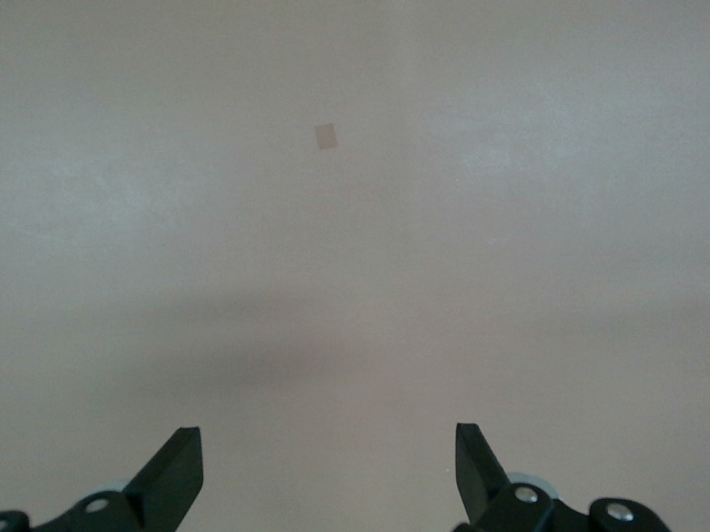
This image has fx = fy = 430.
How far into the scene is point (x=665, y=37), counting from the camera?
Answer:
19.5 in
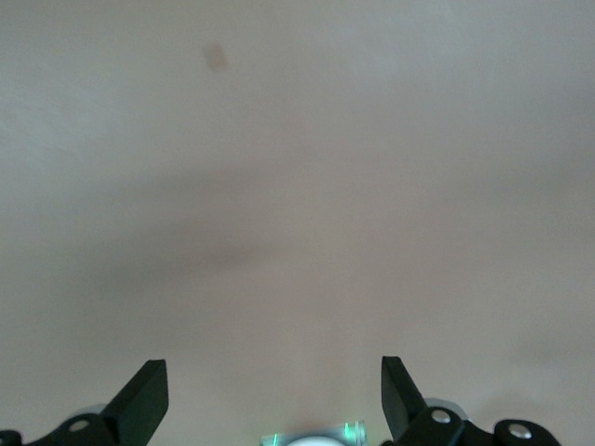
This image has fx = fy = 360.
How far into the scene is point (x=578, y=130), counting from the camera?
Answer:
19.2 in
